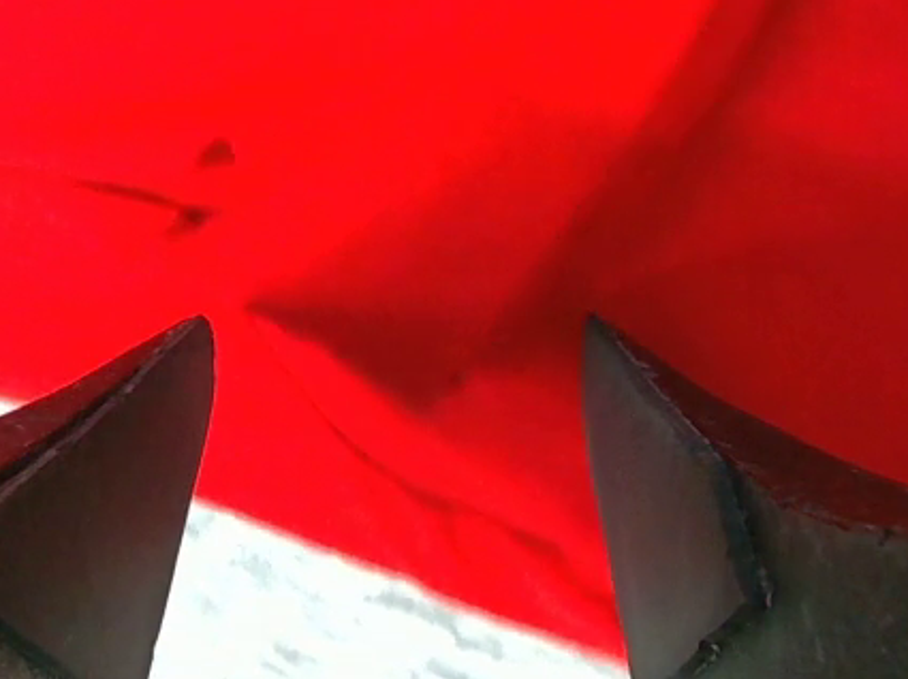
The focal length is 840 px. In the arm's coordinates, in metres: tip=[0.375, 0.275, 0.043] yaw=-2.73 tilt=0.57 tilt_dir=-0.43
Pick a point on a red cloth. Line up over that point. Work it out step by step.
Red cloth: pixel (394, 52)
Where the gripper would land: (423, 303)
Gap right in the picture: about -0.009 m
Gap up in the picture: about 0.045 m
Picture right, in the arm's axes = (cos(yaw), sin(yaw)) = (cos(-2.73), sin(-2.73)) = (-0.916, -0.400)
Picture up, in the arm's axes = (-sin(yaw), cos(yaw)) = (0.400, -0.916)
Move = gap right * picture right + gap up * picture up = -0.009 * (-0.916, -0.400) + 0.045 * (0.400, -0.916) = (0.026, -0.038) m
Goal = tip + move = (0.375, 0.275) + (0.026, -0.038) = (0.401, 0.237) m
Distance to move = sqrt(0.026^2 + (-0.038)^2) = 0.046 m
Lined up before moving (within 0.02 m)? 0.046 >= 0.02, so no
